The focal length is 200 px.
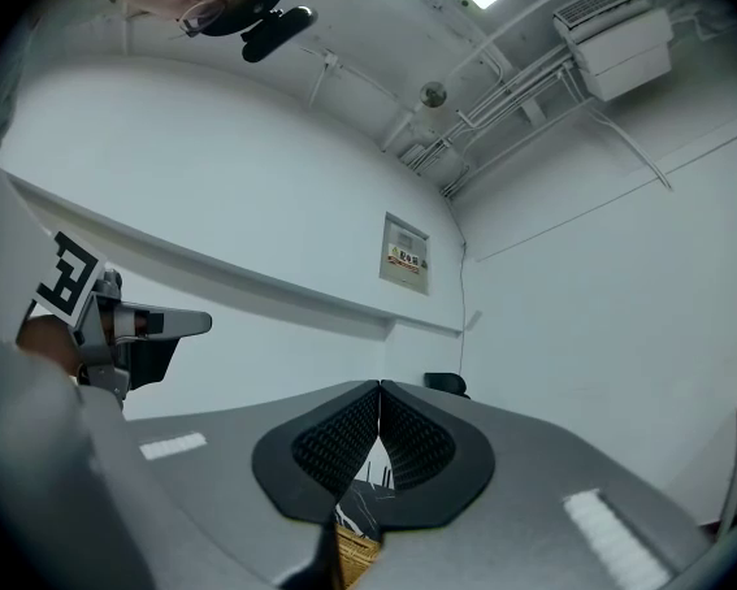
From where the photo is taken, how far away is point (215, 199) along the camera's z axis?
0.750 metres

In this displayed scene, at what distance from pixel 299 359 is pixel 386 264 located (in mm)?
763

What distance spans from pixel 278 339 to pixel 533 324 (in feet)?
4.979

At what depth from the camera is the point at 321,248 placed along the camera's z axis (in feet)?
3.257

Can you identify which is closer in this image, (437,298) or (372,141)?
(437,298)

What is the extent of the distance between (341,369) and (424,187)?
5.700 feet

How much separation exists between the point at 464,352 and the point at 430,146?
1.820 meters

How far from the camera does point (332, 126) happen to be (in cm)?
128.4

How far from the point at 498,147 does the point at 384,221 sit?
1.536 metres

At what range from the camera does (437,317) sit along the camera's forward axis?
1.301m

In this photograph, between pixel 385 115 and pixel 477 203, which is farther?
pixel 477 203

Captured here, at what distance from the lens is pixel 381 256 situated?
124.3 centimetres

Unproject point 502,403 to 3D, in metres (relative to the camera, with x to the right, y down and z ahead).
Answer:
(0.886, 0.745, 1.063)

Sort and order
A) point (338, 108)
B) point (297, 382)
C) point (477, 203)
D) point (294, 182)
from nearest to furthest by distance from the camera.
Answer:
1. point (297, 382)
2. point (294, 182)
3. point (338, 108)
4. point (477, 203)

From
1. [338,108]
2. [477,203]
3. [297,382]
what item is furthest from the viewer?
[477,203]

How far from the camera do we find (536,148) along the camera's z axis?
1123mm

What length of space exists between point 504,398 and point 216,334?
5.575 feet

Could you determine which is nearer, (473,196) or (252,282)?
(252,282)

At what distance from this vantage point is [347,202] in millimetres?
1163

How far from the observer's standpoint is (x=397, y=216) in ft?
4.489

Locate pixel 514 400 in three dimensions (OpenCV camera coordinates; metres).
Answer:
(0.930, 0.704, 1.000)

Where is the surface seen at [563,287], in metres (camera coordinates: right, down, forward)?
(1.216, -0.031, 0.901)

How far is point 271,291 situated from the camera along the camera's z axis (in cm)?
95.5
